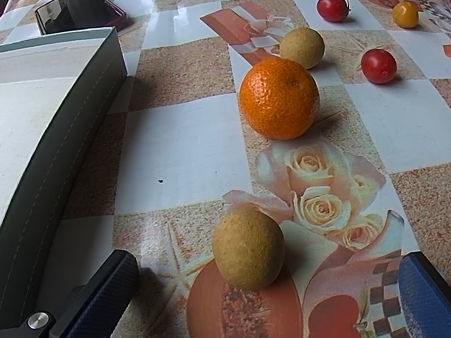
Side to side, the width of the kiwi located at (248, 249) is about twenty-seven millimetres.
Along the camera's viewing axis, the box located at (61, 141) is one hundred nineteen millimetres out.
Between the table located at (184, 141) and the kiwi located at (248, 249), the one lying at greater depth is the table.
